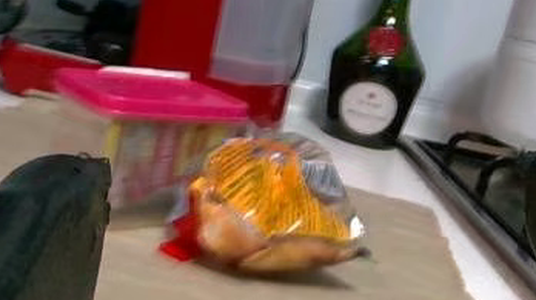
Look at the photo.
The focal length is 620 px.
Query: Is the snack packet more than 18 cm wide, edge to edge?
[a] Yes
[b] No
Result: b
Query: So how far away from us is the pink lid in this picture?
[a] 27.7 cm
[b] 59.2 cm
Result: a
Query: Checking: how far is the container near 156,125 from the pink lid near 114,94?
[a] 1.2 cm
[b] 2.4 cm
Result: b
